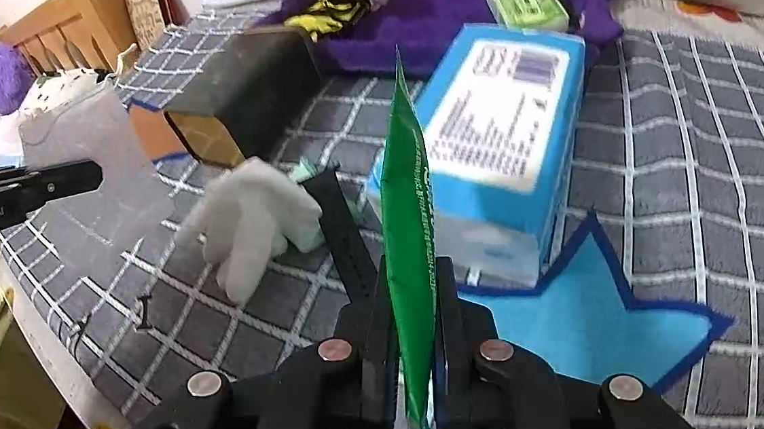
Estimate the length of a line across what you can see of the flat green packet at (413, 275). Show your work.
True size: about 1.1 cm
Edge pixels: (385, 277), (435, 274)
Size in the image = sqrt((435 - 385)^2 + (277 - 274)^2) = 50 px
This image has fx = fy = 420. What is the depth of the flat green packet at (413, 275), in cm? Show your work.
Distance from the camera = focal length * true size / size in the image = 420 * 1.1 / 50 = 9.2 cm
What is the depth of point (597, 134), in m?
0.276
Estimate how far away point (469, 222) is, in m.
0.189
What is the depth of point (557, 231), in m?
0.232
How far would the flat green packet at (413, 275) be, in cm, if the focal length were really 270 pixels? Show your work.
Distance from the camera = focal length * true size / size in the image = 270 * 1.1 / 50 = 5.9 cm
